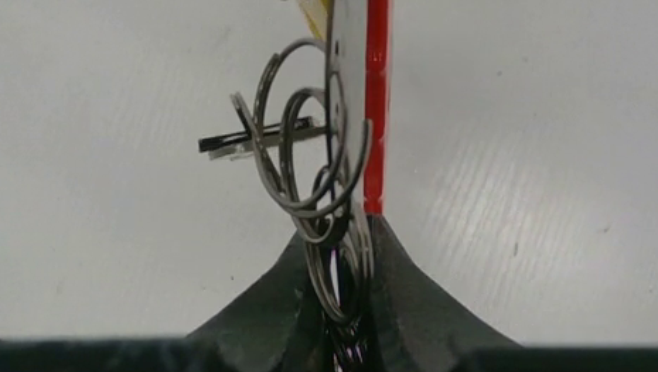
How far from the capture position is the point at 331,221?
12.2 cm

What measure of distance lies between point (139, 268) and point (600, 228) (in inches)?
10.92

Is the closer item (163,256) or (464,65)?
(464,65)

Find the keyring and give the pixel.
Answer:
(378,60)

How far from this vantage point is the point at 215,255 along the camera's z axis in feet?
1.24

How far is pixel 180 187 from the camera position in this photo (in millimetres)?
377

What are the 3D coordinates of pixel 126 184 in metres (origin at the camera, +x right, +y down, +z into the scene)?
(-0.124, -0.001, 0.381)

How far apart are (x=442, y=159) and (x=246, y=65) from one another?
0.13 meters

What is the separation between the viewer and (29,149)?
0.39 m

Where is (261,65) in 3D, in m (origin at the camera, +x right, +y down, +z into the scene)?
(-0.041, -0.073, 0.367)

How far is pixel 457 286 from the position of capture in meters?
0.36

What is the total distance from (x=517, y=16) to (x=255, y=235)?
0.20 m

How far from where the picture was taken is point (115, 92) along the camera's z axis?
14.89 inches

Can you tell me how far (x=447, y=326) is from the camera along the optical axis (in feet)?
0.27

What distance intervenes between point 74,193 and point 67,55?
86 mm

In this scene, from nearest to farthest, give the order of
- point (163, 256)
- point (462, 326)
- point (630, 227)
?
point (462, 326) < point (630, 227) < point (163, 256)

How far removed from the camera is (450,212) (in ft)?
1.18

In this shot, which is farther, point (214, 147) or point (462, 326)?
point (214, 147)
